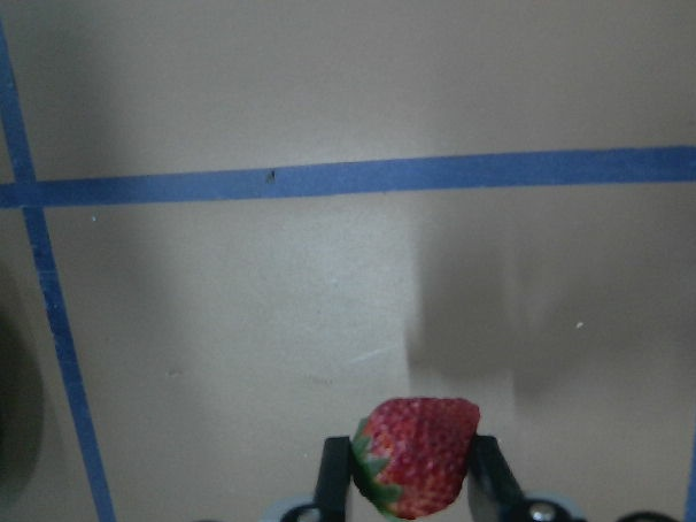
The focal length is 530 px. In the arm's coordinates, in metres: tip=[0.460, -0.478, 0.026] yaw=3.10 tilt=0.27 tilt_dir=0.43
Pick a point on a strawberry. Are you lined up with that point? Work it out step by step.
Strawberry: at (411, 445)
Going straight down, the gripper lands at: (409, 469)
Offset right in the image: about 0.003 m
Offset up in the image: about 0.017 m
Image right, in the arm's axes = (cos(yaw), sin(yaw)) = (cos(3.10), sin(3.10)) = (-0.999, 0.042)
Image up, in the arm's axes = (-sin(yaw), cos(yaw)) = (-0.042, -0.999)
Move = offset right * image right + offset up * image up = 0.003 * (-0.999, 0.042) + 0.017 * (-0.042, -0.999) = (-0.004, -0.017) m
New position = tip + move = (0.460, -0.478) + (-0.004, -0.017) = (0.456, -0.495) m
Distance to move = sqrt((-0.004)^2 + (-0.017)^2) = 0.017 m
Lined up (within 0.02 m)? 0.017 < 0.02, so yes
